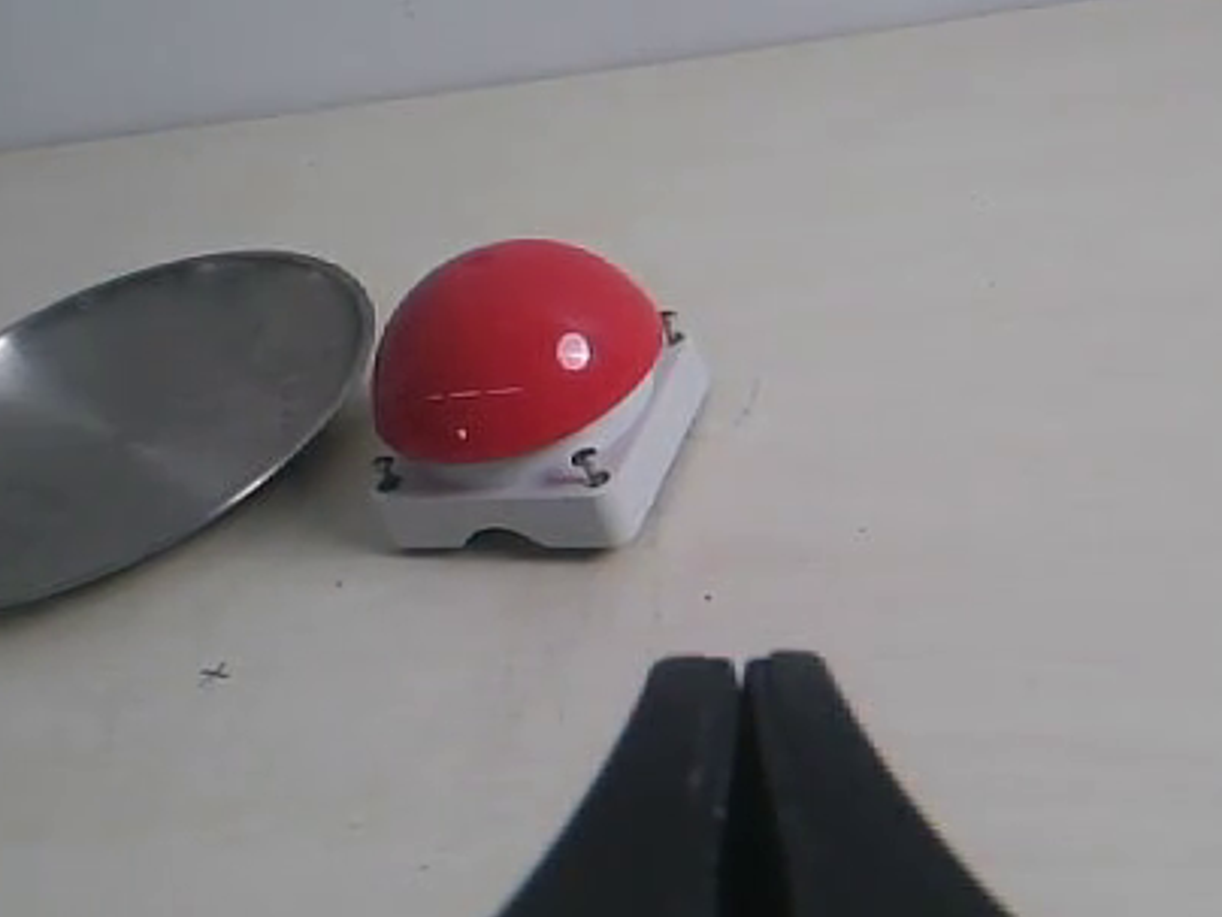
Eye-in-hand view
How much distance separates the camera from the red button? 438mm
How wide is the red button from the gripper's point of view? 87mm
